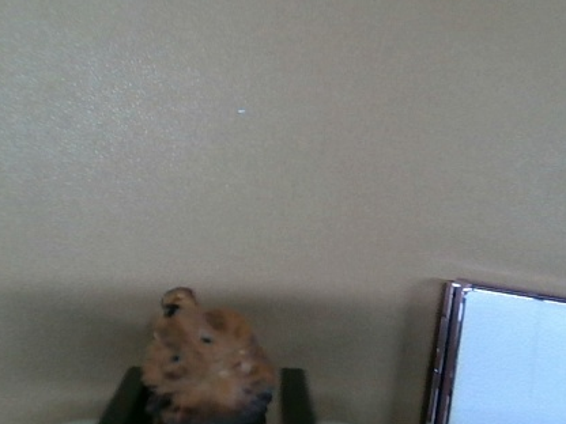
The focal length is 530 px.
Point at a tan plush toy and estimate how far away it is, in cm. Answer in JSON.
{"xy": [207, 370], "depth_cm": 13.0}
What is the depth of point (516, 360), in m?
0.186
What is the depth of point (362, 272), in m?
0.194
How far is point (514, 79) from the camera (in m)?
0.204
